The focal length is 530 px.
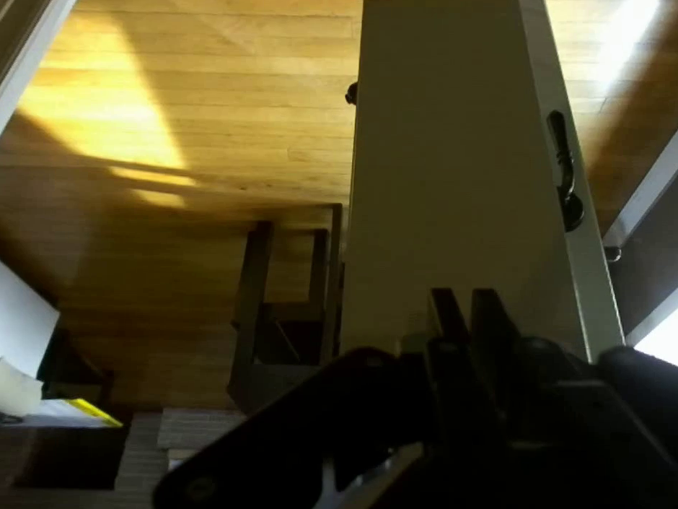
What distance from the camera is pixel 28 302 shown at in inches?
105.81

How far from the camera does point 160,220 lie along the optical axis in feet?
7.26

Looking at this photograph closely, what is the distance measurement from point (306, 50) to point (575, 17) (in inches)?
28.31

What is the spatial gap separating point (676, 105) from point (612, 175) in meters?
0.33

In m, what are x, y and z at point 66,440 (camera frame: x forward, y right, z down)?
(4.518, -2.249, 1.540)

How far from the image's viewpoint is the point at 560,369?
0.376ft

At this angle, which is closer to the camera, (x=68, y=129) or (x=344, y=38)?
(x=344, y=38)

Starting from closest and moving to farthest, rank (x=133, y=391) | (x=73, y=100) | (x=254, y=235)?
(x=73, y=100) → (x=254, y=235) → (x=133, y=391)

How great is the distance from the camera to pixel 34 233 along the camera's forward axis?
2.37m

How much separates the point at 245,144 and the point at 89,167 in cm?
62.2

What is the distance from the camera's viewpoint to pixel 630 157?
69.06 inches

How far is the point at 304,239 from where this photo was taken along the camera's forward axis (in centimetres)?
222.2

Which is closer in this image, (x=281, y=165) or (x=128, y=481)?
(x=281, y=165)

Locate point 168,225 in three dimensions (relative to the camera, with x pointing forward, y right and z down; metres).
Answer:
(2.239, -0.703, -0.119)

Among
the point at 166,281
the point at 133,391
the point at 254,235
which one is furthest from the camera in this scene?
the point at 133,391

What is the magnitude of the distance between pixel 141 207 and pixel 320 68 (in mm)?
1032

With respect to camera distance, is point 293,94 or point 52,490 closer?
point 293,94

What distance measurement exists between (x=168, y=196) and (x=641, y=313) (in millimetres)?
1828

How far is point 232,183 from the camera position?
195.8 cm

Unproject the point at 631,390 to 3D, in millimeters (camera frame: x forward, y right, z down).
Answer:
(109, 63, 29)

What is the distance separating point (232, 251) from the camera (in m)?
2.36

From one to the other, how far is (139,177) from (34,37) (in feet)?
3.63

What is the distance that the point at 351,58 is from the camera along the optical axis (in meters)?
1.46
